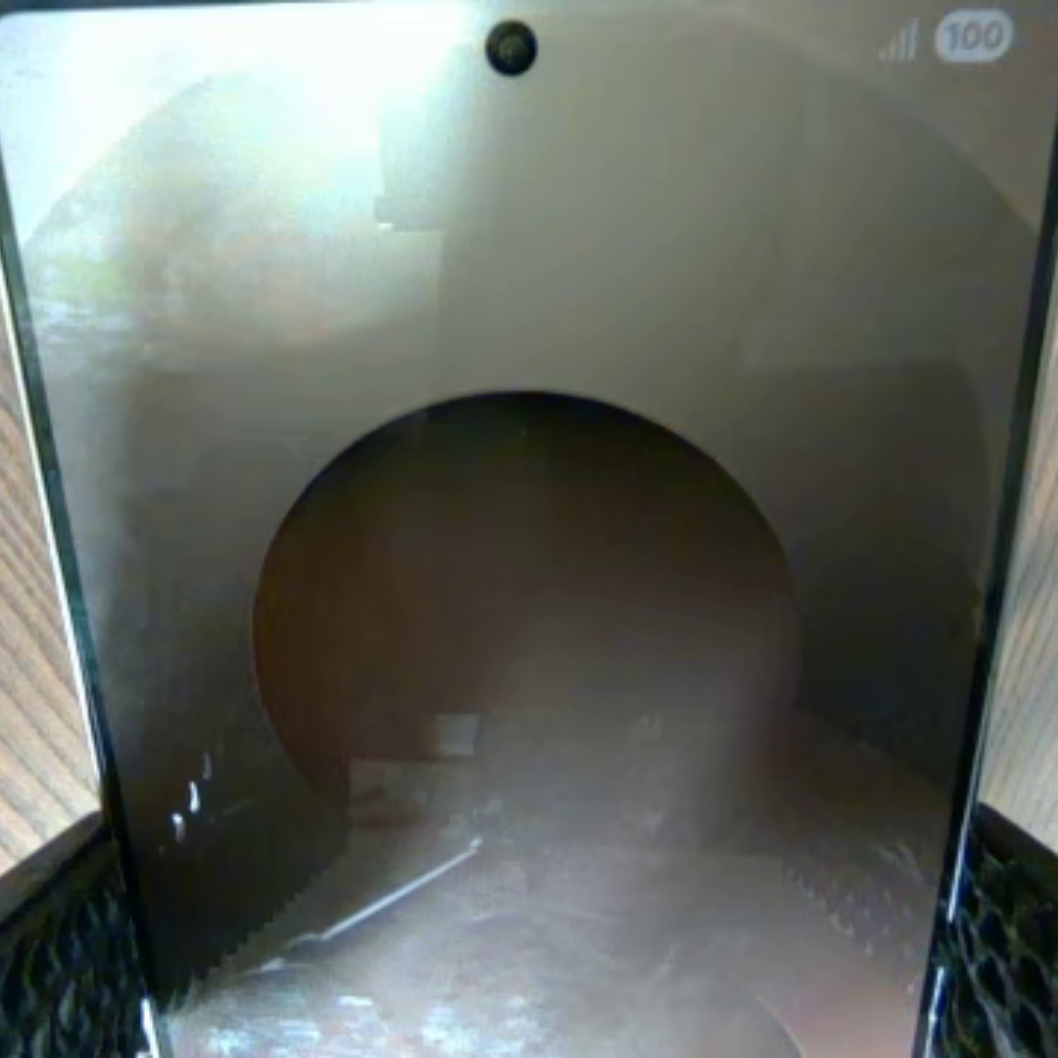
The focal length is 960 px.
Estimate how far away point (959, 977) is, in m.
0.085
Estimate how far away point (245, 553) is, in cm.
8.0
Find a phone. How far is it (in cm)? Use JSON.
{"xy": [530, 295], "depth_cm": 7.1}
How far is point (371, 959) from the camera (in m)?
0.093
